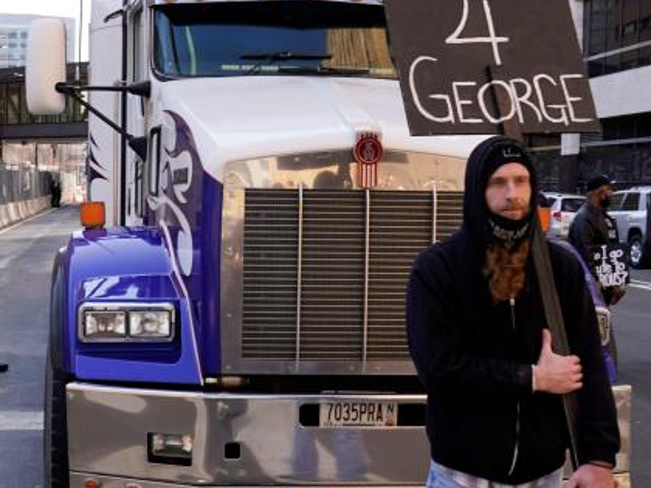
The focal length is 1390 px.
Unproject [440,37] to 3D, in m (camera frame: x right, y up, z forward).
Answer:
(0.44, 0.78, 5.32)

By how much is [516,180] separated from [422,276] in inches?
15.2

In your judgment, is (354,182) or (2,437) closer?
(354,182)

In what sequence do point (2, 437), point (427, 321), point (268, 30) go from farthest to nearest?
point (2, 437) > point (268, 30) > point (427, 321)

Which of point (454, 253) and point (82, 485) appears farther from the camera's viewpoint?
point (82, 485)

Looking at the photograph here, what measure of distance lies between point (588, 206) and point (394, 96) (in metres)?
5.59

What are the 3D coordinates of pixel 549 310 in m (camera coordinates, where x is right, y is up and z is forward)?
(0.64, -0.19, 4.01)

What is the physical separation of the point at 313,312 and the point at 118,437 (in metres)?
1.00

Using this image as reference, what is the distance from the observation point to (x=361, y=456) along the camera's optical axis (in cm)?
582

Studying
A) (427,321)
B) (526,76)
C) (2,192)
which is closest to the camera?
(427,321)

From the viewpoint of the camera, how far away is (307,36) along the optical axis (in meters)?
7.92

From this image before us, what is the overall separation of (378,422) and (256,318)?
69 centimetres

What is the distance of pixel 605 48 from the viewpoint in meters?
51.4

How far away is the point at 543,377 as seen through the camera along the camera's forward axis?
3835 mm

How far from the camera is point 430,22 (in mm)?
5361

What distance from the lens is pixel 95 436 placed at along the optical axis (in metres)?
5.97

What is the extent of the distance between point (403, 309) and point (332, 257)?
0.38 metres

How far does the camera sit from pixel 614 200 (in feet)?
107

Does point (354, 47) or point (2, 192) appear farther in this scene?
point (2, 192)

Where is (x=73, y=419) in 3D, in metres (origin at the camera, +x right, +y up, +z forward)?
(-1.09, -0.76, 5.97)

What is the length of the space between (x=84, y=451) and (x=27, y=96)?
3813 mm

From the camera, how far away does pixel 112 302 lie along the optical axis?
241 inches

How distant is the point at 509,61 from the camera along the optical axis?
5.38 metres
